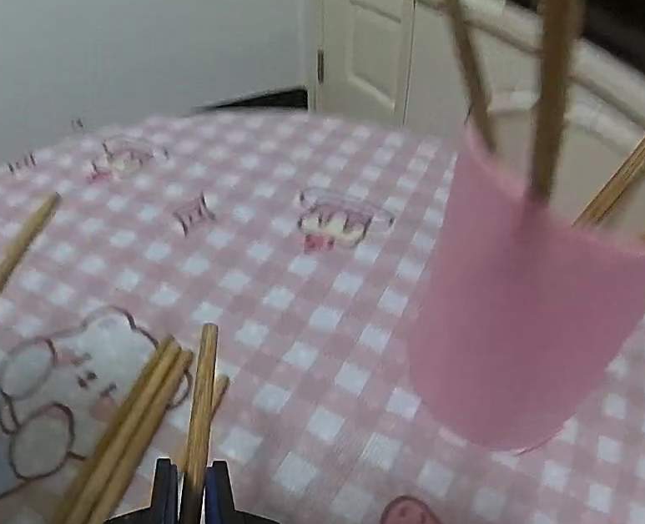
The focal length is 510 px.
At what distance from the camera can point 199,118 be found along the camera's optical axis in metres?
0.368

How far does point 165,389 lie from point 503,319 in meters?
0.130

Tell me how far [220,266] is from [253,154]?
0.353ft

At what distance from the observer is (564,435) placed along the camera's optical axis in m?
0.196

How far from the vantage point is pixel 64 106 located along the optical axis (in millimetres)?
1385

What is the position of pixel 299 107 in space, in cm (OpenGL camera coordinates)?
(-6.0, 55.8, -181.5)

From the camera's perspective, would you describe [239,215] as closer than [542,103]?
No

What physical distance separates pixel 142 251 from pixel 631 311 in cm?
22.3

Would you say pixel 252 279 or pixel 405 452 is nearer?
pixel 405 452

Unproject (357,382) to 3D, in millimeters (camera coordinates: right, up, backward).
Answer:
(15, -48, -208)

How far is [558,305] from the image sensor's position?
0.445 feet

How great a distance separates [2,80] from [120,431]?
1459mm

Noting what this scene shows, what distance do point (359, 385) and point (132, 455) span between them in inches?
3.71

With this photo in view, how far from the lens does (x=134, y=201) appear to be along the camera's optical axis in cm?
28.9

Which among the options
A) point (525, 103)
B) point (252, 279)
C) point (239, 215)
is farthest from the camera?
point (239, 215)

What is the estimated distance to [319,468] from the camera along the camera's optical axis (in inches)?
7.02

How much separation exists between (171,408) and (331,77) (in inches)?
62.68

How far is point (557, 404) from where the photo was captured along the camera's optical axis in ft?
0.551

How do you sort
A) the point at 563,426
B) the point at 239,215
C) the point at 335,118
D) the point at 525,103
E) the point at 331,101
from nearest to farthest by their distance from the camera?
1. the point at 525,103
2. the point at 563,426
3. the point at 239,215
4. the point at 335,118
5. the point at 331,101

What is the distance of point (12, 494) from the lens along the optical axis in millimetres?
154

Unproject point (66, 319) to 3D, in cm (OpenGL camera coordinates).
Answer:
(-11.9, -2.5, -21.9)

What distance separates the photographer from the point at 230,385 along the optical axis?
20.1cm

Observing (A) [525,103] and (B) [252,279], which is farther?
(B) [252,279]
